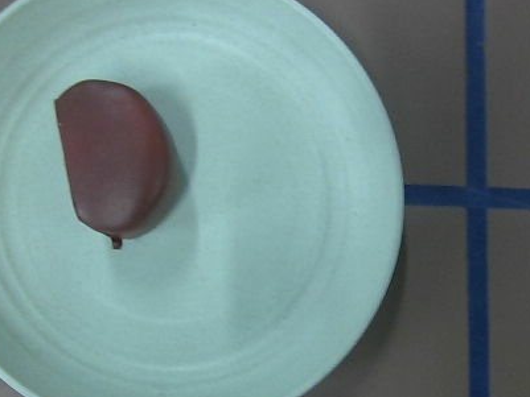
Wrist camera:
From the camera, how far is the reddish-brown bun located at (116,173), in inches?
9.3in, roughly.
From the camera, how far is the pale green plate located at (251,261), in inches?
10.9in, roughly.
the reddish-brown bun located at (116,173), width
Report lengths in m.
Around 0.041m, I'd say.
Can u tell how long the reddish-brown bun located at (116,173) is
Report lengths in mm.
61mm, roughly.
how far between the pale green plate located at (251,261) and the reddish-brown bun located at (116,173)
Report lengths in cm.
Estimated: 7.1cm.
